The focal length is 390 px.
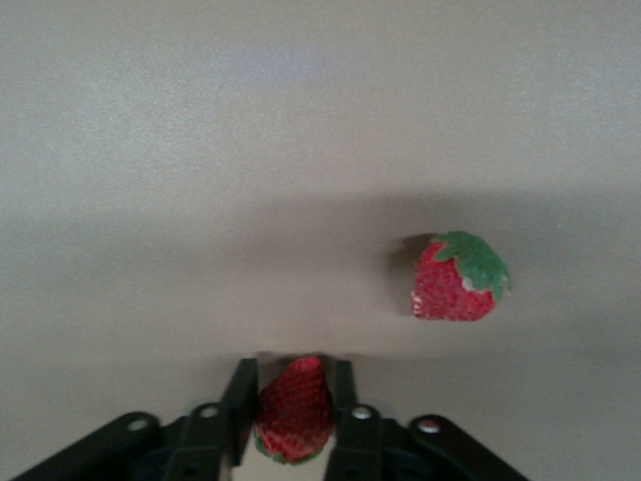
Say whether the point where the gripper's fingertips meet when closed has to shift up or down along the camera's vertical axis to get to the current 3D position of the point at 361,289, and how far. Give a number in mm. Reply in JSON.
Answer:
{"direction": "up", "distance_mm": 41}

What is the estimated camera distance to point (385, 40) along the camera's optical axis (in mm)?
139

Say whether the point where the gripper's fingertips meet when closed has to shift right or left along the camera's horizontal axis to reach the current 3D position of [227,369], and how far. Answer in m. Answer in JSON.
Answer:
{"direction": "left", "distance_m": 0.030}

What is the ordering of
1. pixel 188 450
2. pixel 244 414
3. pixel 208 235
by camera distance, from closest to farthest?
pixel 188 450 < pixel 244 414 < pixel 208 235

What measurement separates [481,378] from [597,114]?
11.2 centimetres

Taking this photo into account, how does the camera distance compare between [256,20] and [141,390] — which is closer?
[256,20]

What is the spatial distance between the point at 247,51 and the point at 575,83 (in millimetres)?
120

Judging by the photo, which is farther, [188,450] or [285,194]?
[285,194]

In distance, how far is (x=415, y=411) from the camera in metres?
0.166

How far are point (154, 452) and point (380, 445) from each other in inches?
2.45

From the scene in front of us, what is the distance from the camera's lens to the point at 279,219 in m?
0.152

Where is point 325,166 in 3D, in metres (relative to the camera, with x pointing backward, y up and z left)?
(-0.148, 0.029, -0.001)

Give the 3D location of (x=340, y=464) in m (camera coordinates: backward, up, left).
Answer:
(-0.089, -0.052, -0.004)

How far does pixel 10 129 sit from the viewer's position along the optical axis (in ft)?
0.487

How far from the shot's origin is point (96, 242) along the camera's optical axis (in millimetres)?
156

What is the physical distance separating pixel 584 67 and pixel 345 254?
0.363 feet

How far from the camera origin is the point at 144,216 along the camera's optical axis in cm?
15.4

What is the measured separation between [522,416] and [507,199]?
9.4cm

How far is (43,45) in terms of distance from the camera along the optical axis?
0.467 feet

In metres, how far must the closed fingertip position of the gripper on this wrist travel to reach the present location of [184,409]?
0.052

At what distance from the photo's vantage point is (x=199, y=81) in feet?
0.471

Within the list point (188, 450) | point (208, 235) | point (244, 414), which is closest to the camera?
point (188, 450)

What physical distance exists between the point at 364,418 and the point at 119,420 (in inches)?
2.80

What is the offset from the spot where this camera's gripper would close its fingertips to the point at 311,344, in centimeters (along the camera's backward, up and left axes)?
(0.2, 1.7, -0.6)

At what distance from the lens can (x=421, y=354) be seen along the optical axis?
0.161 m

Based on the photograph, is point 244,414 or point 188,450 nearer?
point 188,450

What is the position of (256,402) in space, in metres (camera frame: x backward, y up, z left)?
(-0.147, -0.061, 0.025)
